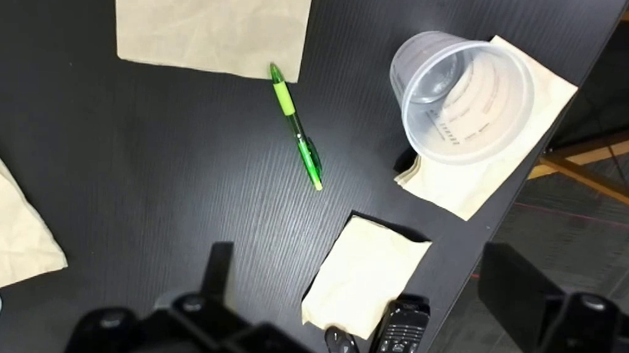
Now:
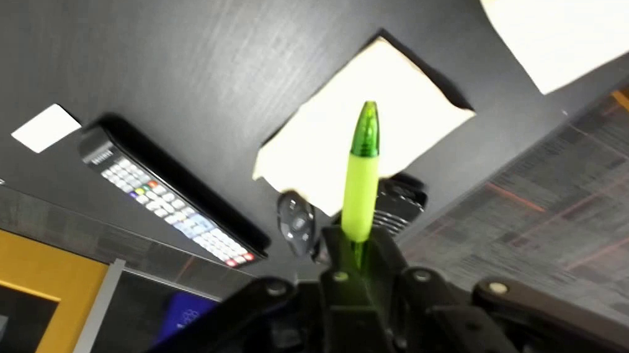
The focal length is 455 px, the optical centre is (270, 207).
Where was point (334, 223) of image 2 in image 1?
[371, 343]
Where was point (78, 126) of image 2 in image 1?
hidden
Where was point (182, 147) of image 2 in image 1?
[248, 314]
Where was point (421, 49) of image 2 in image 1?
[381, 215]
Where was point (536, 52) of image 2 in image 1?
[448, 200]
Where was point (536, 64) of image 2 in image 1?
[452, 205]
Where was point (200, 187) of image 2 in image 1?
hidden
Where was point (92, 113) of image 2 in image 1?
hidden
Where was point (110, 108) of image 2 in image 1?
hidden
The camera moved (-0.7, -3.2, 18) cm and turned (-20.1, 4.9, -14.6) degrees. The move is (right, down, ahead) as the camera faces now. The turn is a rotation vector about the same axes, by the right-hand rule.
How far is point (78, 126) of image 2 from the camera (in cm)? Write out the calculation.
In image 1: hidden, so can't triangulate
Depth ≈ 40.8 cm
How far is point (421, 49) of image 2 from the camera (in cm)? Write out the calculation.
In image 1: (381, 215)
Lens distortion: small
Without the rotation = (381, 215) rotated by (20.1, -4.9, 14.6) degrees = (360, 77)
Disparity in x = 360 − 421 = -61 px
Pixels from centre = 360 − 270 = 90 px
Depth = (focal length × move right − pixels from centre × move ahead) / disparity = (455 × (-0.7) − 90 × 18) / (-61) = (-318.5 − 1620) / (-61) = -1938.5 / (-61) = 31.8 cm
